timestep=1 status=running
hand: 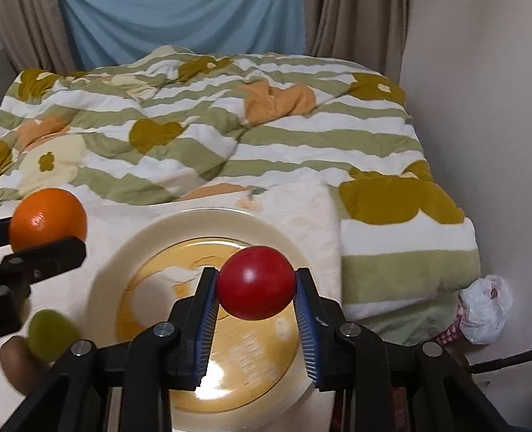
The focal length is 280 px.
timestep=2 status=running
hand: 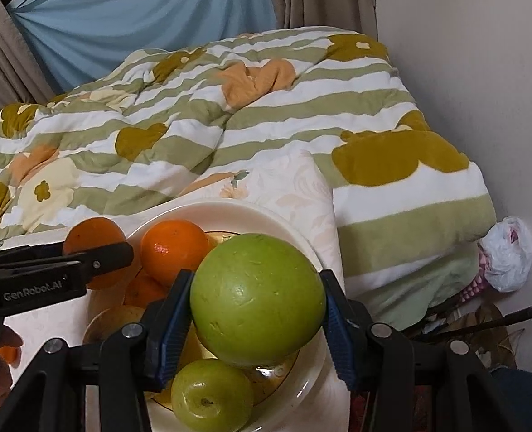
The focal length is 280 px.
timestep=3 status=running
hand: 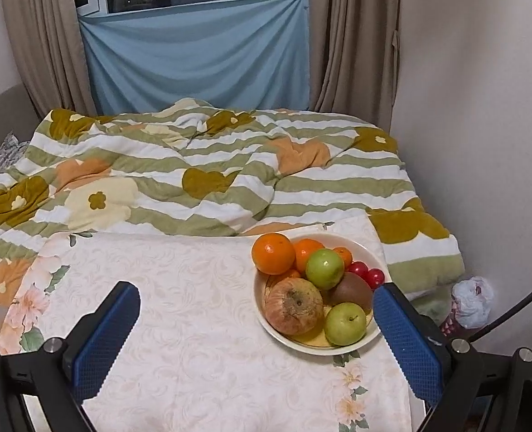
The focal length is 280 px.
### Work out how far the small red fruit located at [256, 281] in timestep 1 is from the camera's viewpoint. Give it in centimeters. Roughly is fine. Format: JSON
{"value_cm": 10}

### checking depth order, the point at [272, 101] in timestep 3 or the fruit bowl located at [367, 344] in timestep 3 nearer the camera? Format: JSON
{"value": "fruit bowl located at [367, 344] in timestep 3"}

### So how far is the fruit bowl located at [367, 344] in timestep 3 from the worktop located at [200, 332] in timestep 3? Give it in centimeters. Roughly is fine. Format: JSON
{"value_cm": 23}

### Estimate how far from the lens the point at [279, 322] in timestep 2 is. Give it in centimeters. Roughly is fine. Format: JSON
{"value_cm": 8}

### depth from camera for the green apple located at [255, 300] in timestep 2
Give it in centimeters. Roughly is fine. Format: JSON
{"value_cm": 8}

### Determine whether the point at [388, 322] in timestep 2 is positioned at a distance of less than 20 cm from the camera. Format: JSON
{"value": false}

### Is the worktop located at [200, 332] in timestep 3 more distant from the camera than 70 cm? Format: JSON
{"value": false}

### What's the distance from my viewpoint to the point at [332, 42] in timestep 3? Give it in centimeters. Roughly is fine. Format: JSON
{"value_cm": 114}

